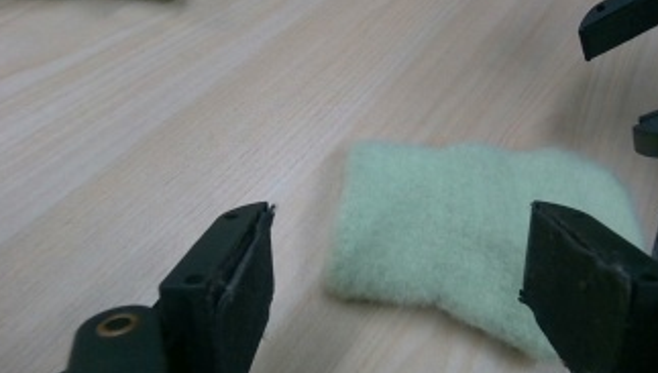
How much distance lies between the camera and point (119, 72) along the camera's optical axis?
181 mm

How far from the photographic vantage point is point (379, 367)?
0.457 feet

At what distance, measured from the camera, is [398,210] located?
14.8 centimetres

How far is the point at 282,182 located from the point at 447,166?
0.201 ft

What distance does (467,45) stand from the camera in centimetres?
22.8

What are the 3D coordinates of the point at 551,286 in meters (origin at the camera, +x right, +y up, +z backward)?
(0.044, -0.020, -0.084)

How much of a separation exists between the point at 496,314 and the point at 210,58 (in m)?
0.151

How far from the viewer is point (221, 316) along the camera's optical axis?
0.069 meters

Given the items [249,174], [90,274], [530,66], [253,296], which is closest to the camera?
[253,296]

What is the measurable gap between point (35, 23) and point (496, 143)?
19.7 cm

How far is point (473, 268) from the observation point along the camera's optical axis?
0.141m

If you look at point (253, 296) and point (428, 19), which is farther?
point (428, 19)

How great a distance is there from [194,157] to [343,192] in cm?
5.7

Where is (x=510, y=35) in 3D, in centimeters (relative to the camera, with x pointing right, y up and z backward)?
(10.1, 8.4, -23.9)

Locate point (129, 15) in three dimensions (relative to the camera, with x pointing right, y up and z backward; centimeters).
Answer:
(-8.4, 7.3, -19.7)

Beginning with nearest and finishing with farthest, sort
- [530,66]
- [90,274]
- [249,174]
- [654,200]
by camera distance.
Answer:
[90,274] → [249,174] → [654,200] → [530,66]

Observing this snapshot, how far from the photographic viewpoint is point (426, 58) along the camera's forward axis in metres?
0.217

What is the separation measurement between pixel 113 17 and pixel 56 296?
0.391 ft

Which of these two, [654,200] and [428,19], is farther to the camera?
[428,19]

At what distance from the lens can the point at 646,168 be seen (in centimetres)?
20.6

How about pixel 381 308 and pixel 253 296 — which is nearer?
pixel 253 296

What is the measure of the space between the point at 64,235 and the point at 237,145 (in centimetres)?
6.4

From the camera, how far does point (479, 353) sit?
147mm
